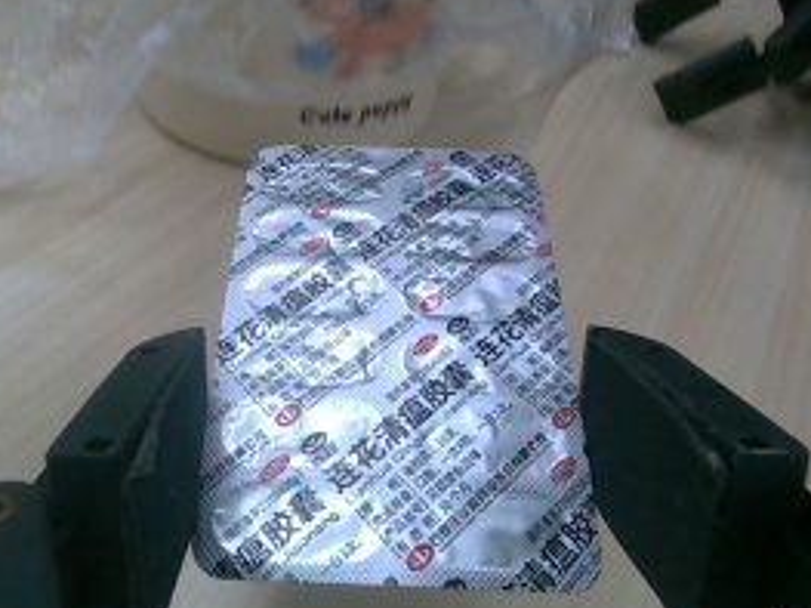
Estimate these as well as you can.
Question: From this photo, how wide is the silver printed blister pack at x=396, y=464?
Options: 5.3 centimeters | 2.9 centimeters
Answer: 5.3 centimeters

